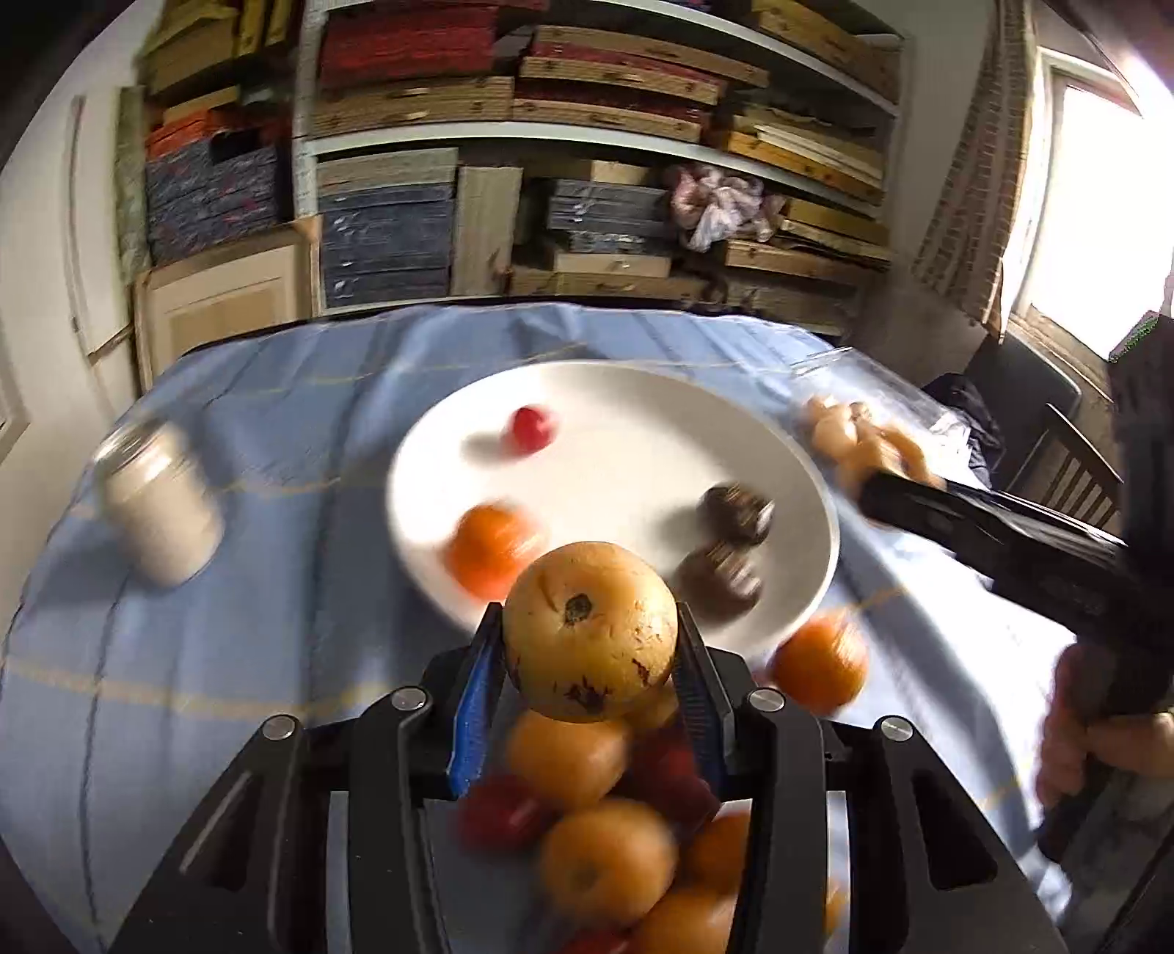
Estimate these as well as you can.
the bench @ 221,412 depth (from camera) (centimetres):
31.3
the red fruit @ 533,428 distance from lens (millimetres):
286
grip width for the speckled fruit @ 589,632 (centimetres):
4.1
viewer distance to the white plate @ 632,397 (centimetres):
34.3
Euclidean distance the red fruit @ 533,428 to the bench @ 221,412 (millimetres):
311
